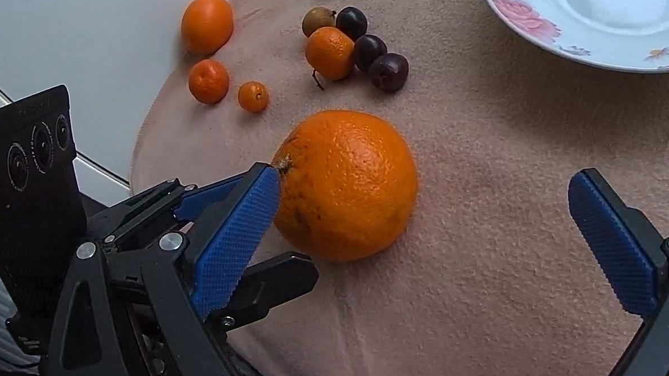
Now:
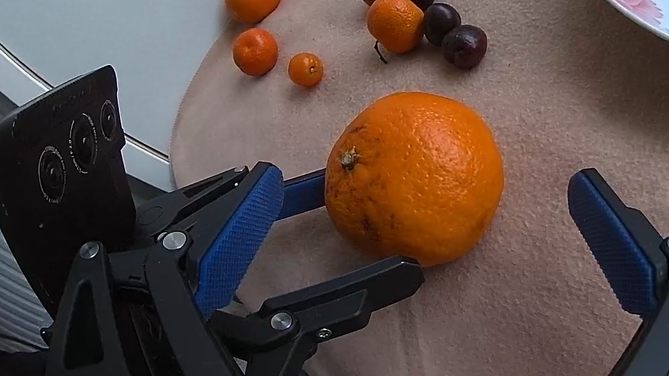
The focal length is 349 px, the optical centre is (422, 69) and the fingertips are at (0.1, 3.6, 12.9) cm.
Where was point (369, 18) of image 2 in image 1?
[306, 49]
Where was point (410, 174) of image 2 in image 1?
[332, 173]
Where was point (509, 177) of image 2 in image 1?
[425, 182]
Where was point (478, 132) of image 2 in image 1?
[391, 140]
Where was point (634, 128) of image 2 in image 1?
[537, 135]
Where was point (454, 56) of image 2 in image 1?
[379, 80]
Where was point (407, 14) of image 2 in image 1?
[339, 45]
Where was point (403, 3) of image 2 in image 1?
[336, 35]
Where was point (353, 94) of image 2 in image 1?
[294, 118]
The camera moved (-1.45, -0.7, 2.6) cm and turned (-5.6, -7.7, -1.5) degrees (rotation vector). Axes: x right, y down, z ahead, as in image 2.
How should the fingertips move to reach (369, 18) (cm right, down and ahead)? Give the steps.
Match in image 1: (306, 49)
Lens distortion: too large to triangulate
Estimated depth ≈ 20.9 cm
Right of the camera = (x - centre x) × depth / focal length = (369 - 422) × 20.9 / 349 = -3.2 cm
Down from the camera = (y - centre y) × depth / focal length = (18 - 69) × 20.9 / 349 = -3.1 cm
From the fingertips = (right, down, depth) - fingertips = (-3.2, -3.1, 20.9) - (0.1, 3.6, 12.9) = (-3.3, -6.7, 8.0) cm
Is that point where the fingertips would close? no
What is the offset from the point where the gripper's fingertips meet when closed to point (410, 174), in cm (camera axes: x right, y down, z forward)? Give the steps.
Match in image 1: (332, 173)
Lens distortion: small
Corrected for the turn = (332, 173) rotated by (5.6, 7.7, 1.5) degrees = (380, 133)
Parallax in y = 133 - 174 = -41 px
Pixels from centre = 133 - 69 = 64 px
Depth = (focal length × move down - pixels from centre × move ahead) / parallax = (349 × (-0.7) - 64 × 2.6) / (-41) = (-244.3 - 166.4) / (-41) = -410.7 / (-41) = 10.0 cm
Right of the camera = (x - centre x) × depth / focal length = (410 - 422) × 10.0 / 349 = -0.3 cm
Down from the camera = (y - centre y) × depth / focal length = (174 - 69) × 10.0 / 349 = 3.0 cm
From the fingertips = (right, down, depth) - fingertips = (-0.3, 3.0, 10.0) - (0.1, 3.6, 12.9) = (-0.4, -0.6, -2.9) cm
Is that point where the fingertips would close? maybe
